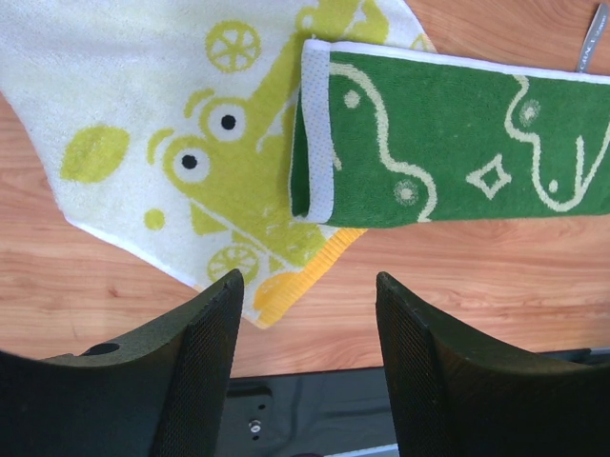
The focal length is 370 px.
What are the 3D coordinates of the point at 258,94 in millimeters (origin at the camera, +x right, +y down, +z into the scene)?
(-33, -85, 230)

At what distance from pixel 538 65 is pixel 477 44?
0.061 meters

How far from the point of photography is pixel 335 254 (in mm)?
295

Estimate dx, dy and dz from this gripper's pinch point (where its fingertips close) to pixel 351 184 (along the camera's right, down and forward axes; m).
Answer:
(0.028, -0.052, 0.101)

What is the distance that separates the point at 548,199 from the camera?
331mm

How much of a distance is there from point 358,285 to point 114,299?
0.622ft

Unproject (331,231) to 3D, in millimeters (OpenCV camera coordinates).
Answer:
(15, 0, 287)

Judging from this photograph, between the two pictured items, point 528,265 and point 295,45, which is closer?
point 295,45

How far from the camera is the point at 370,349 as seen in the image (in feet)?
1.182

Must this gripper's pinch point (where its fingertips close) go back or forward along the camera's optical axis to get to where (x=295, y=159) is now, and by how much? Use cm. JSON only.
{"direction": "forward", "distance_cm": 9.4}

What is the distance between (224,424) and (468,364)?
326mm

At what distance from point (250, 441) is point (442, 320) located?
32.9 centimetres

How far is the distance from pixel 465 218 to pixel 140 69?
10.06 inches

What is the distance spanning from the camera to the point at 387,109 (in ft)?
0.820

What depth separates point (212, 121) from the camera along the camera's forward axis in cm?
22.8

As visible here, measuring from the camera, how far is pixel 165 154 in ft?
0.748

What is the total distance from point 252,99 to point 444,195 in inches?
6.32

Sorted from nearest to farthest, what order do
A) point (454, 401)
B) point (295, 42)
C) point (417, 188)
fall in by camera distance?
point (454, 401)
point (295, 42)
point (417, 188)

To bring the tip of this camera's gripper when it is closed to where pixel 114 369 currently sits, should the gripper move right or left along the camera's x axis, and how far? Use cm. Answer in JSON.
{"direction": "left", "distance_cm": 2.7}

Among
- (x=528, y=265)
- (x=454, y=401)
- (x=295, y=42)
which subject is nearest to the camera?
(x=454, y=401)

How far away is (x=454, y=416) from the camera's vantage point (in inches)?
2.62

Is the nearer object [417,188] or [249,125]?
[249,125]

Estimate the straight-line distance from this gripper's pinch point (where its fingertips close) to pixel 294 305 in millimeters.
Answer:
167

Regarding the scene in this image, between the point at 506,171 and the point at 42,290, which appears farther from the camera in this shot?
the point at 506,171

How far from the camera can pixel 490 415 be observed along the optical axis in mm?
55

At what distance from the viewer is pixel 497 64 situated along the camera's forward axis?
0.870ft

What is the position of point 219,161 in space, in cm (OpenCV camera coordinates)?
(-5.9, -4.5, 24.0)
